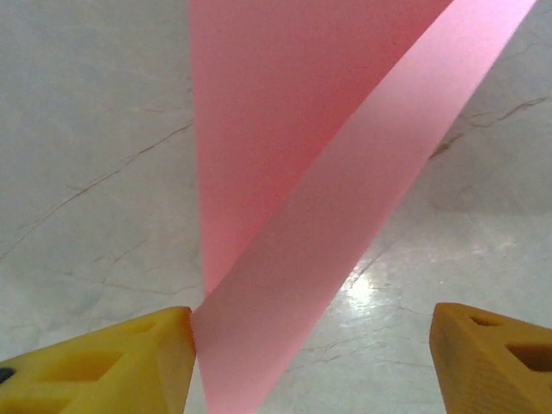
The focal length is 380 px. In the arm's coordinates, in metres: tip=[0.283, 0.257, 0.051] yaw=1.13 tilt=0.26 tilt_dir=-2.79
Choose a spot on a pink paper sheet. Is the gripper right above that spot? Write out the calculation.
Pink paper sheet: at (324, 112)
Spot straight below the gripper: (320, 297)
Error right in the picture ≈ -0.002 m
Error up in the picture ≈ 0.048 m
Picture right, in the arm's axes = (cos(yaw), sin(yaw)) = (cos(1.13), sin(1.13)) = (0.427, 0.904)
Picture up, in the arm's axes = (-sin(yaw), cos(yaw)) = (-0.904, 0.427)
Move = error right × picture right + error up × picture up = -0.002 × (0.427, 0.904) + 0.048 × (-0.904, 0.427) = (-0.044, 0.019) m
Target = tip + move = (0.283, 0.257) + (-0.044, 0.019) = (0.239, 0.276) m
Distance to move = √((-0.044)² + 0.019²) = 0.048 m
Lined up (within 0.02 m)? 0.048 ≥ 0.02, so no
